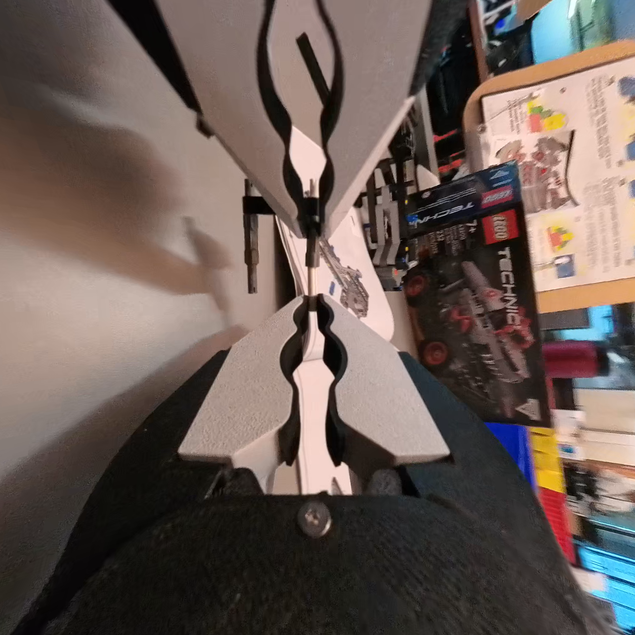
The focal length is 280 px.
**Report the depth difference of the spot at pixel [293, 155] with respect to the spot at pixel [69, 304]. I need it in millimeters. Leave out the unit.**
120

**In this image, which is closer: the spot at pixel [332, 348] or the spot at pixel [587, 475]?**
spot at pixel [332, 348]

**Does the spot at pixel [123, 377] lie beyond 60 mm of the camera? True or false?**
True.

**Between the spot at pixel [69, 304] and the spot at pixel [587, 475], how far is it? I need it in millimeters. Leave out the unit.**
2743

**Range to the spot at pixel [330, 337]? I need it in millimeters. Leave out the unit.**
102

**Length of the straight line joining the spot at pixel [123, 377] and the spot at pixel [332, 348]? I need it in millimeters. Leave out the unit.**
91

**What's the z-distance of the spot at pixel [73, 482] from the camera? I need it in millimeters. Leave out the unit.**
101

